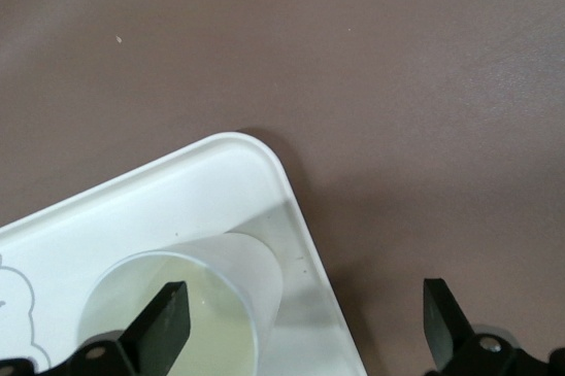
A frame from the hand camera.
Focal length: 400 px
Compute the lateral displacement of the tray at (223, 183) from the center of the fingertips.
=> left 5.3 cm
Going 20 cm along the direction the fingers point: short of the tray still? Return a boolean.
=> false
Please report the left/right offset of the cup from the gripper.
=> left 3.1 cm
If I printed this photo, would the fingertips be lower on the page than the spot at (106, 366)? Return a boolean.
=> false
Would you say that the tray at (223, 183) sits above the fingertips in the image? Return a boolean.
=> true
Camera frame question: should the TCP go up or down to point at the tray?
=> up
